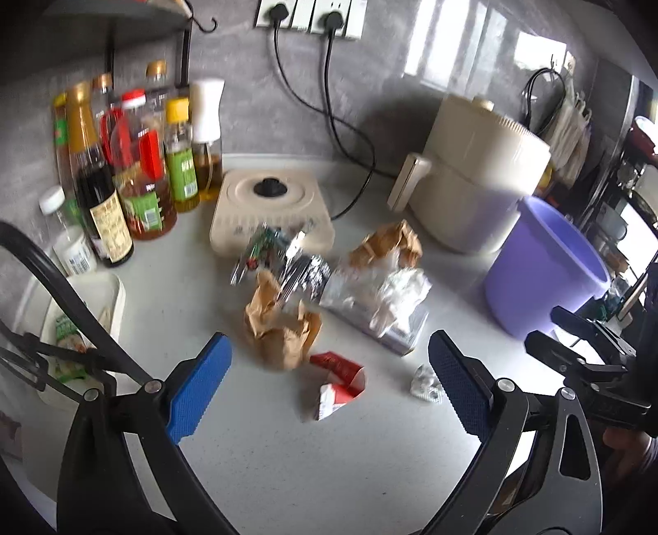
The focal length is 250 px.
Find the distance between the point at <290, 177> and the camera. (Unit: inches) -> It's about 17.3 in away.
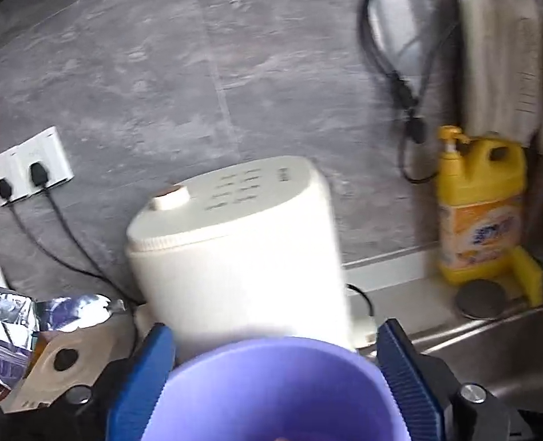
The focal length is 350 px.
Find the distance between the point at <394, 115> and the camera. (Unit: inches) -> It's about 18.1 in away.
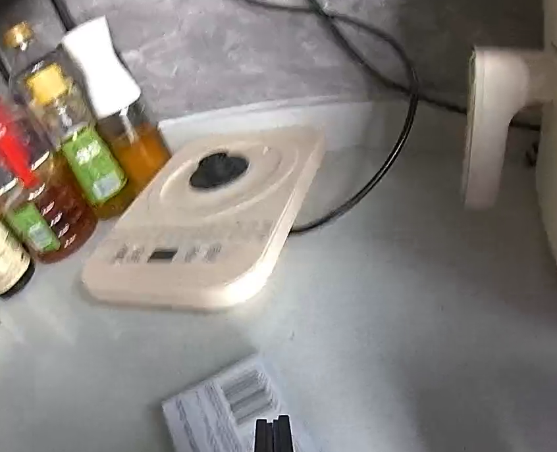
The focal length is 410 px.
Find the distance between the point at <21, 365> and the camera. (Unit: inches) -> It's about 11.3 in away.
